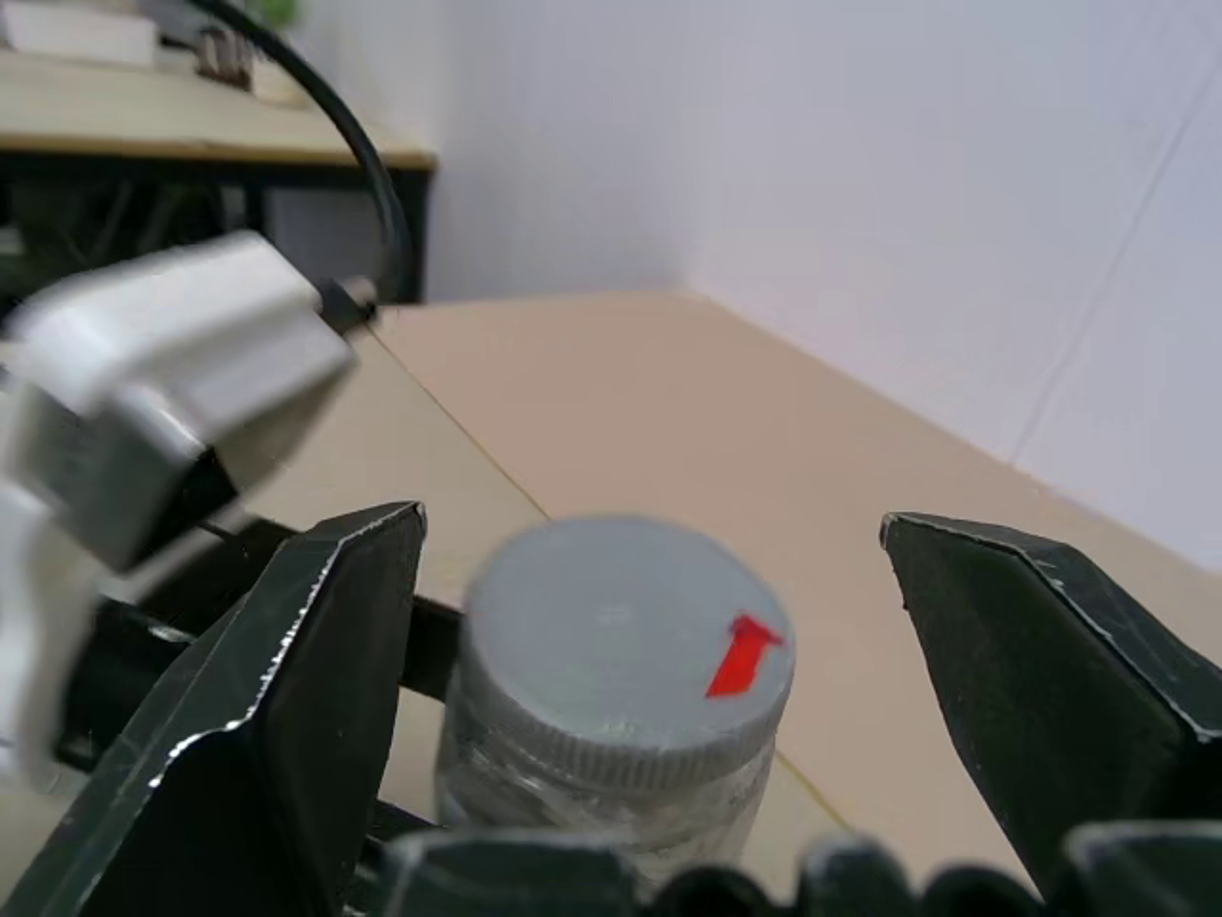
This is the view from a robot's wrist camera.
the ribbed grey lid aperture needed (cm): 4.7
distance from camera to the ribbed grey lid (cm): 10.5
